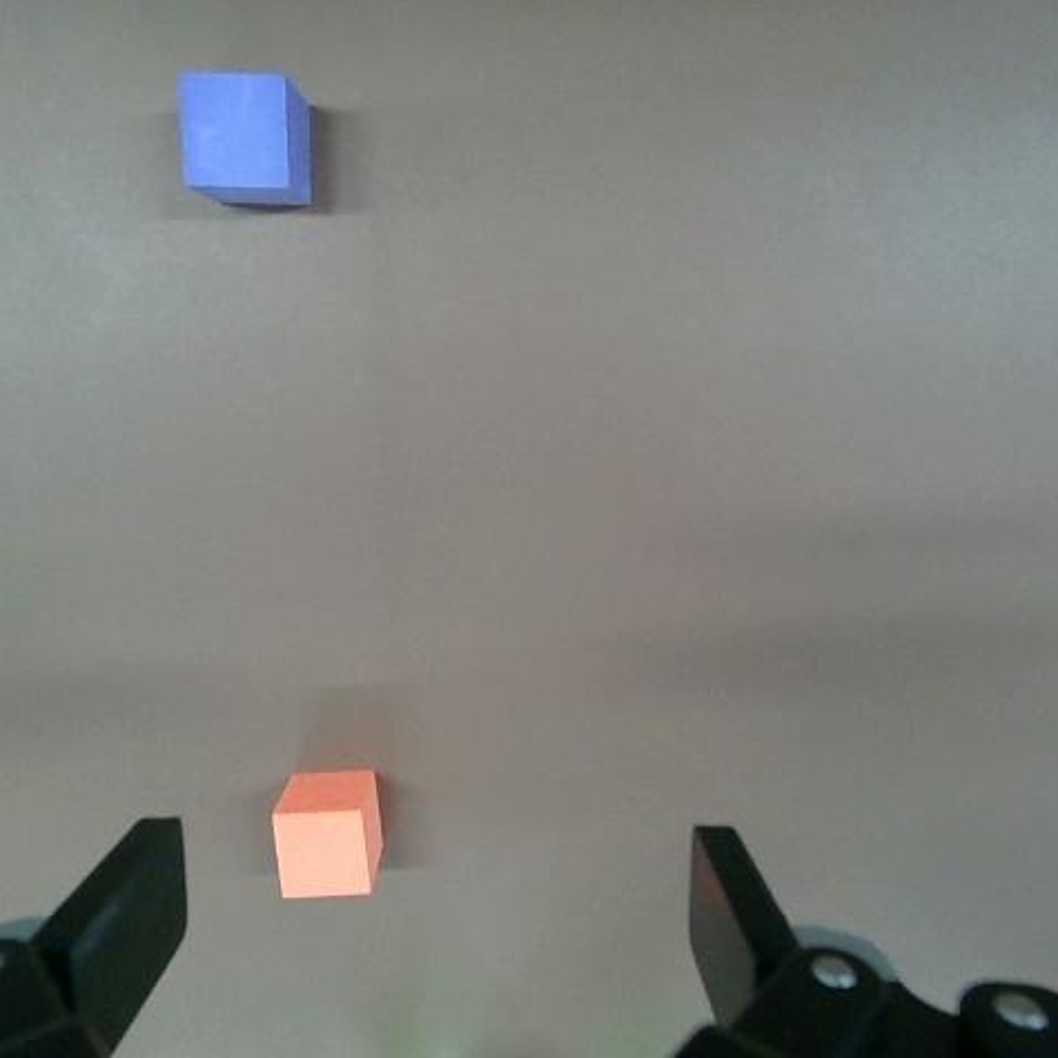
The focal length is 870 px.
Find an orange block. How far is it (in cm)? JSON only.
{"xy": [326, 814], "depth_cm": 57.1}
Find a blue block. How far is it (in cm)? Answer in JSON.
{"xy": [241, 121], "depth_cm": 47.9}
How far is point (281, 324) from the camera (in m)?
0.561
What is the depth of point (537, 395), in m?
0.572
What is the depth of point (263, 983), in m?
0.662
